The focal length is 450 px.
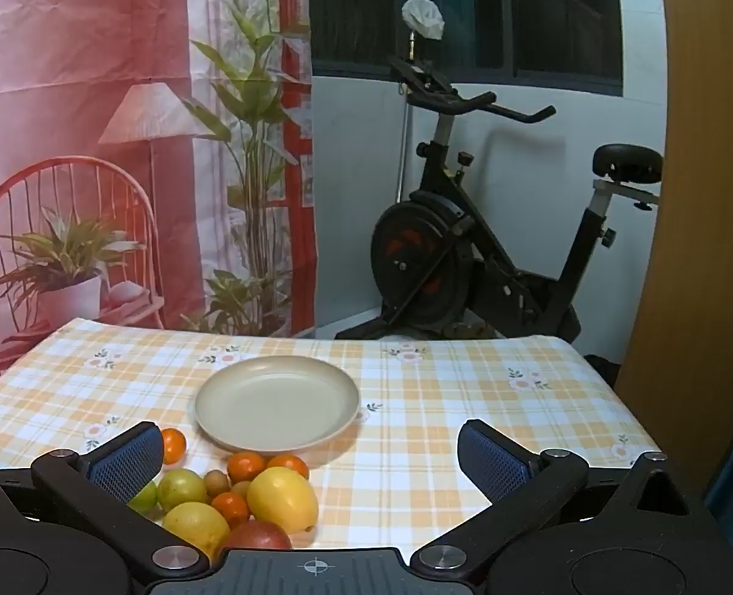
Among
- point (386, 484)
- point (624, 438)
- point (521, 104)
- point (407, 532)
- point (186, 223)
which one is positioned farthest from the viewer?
point (521, 104)

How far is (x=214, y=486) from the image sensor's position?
37.6 cm

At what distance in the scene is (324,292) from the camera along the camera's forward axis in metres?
1.804

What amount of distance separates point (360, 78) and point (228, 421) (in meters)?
1.529

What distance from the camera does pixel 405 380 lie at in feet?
1.969

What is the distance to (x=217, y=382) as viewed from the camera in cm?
54.0

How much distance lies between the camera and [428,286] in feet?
5.254

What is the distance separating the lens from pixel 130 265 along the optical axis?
0.852 m

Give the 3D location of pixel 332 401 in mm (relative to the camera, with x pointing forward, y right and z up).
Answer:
(543, -40, -126)

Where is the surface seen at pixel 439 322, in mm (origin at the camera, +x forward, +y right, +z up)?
(1612, 263, -86)

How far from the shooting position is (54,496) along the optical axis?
2.46 inches

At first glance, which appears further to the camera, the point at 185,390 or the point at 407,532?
the point at 185,390

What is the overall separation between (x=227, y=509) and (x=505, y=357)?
466 mm

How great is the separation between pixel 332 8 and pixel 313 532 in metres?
1.916

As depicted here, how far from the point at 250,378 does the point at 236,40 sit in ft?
2.623

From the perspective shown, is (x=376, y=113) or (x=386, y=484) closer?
(x=386, y=484)

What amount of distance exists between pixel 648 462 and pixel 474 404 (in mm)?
490

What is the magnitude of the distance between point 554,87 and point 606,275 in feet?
2.170

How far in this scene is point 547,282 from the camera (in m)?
1.238

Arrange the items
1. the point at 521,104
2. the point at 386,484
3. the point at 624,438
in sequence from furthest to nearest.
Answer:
the point at 521,104
the point at 624,438
the point at 386,484

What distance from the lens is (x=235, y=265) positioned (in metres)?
1.087

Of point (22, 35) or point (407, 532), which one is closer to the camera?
point (407, 532)

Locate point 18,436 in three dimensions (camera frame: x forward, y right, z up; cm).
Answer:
(41.8, -42.4, -17.0)
